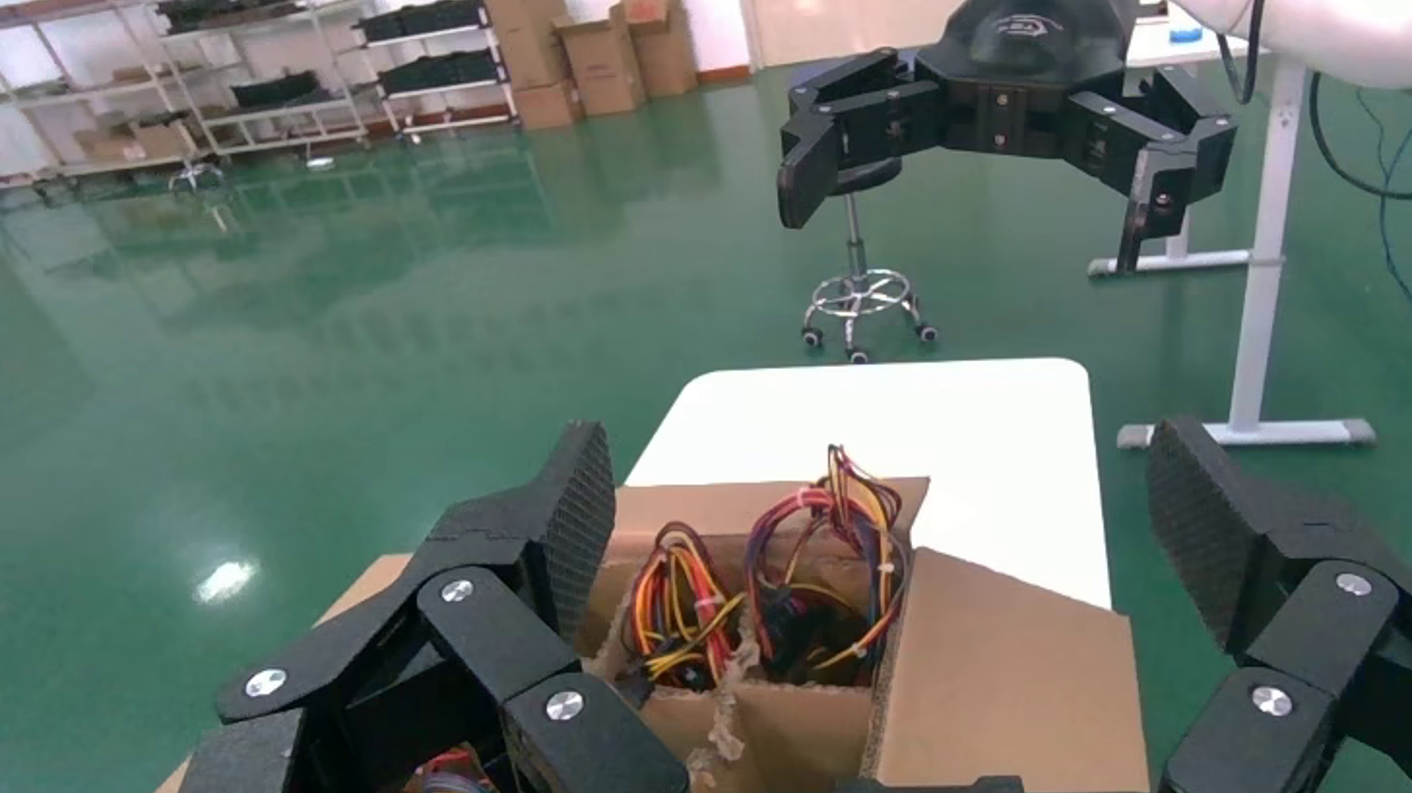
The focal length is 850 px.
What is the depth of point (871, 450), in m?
1.043
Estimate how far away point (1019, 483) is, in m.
0.954
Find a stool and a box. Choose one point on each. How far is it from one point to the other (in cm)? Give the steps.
Stool: pixel (866, 291), depth ≈ 248.4 cm
Box: pixel (596, 39), depth ≈ 548.4 cm
Offset in the image plane ≈ 258.6 cm
Depth offset = 548.4 - 248.4 = 300.0 cm
Distance = √(offset in the image plane² + depth offset²) = √(258.6² + 300.0²) = 396.1 cm
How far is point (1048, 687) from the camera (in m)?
0.417
